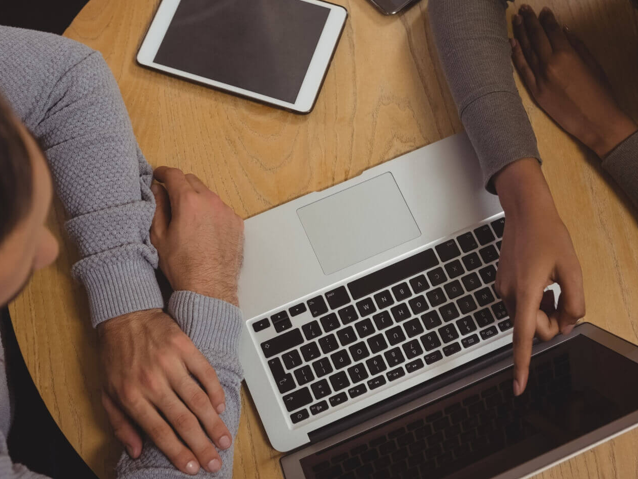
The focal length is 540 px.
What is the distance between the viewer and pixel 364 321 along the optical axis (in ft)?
2.29

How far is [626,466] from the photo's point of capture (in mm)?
668

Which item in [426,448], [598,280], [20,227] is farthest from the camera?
[598,280]

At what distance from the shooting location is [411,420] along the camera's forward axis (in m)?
0.64

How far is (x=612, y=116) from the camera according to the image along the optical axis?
738 millimetres

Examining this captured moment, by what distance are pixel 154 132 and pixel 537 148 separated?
55 centimetres

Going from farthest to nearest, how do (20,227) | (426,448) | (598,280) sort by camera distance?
(598,280) → (426,448) → (20,227)

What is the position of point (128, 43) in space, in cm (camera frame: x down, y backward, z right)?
(-29, -80, -28)

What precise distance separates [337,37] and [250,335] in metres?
0.44

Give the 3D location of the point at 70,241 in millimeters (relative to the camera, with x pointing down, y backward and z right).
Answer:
(2, -742, -338)

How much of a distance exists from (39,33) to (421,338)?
2.20 feet

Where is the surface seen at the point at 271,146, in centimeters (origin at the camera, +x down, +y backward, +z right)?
(-13, -77, -7)

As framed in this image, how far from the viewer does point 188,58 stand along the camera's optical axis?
2.56 feet

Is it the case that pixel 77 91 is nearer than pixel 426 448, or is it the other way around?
pixel 426 448

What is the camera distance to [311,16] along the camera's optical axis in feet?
2.59

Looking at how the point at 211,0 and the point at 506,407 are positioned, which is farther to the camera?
the point at 211,0

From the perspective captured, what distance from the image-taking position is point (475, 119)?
715 millimetres

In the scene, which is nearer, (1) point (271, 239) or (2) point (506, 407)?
(2) point (506, 407)

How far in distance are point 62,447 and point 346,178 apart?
797 mm

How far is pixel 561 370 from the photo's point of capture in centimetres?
64

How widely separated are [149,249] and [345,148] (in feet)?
1.00

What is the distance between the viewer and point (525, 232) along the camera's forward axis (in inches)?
26.6

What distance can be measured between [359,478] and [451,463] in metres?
0.11
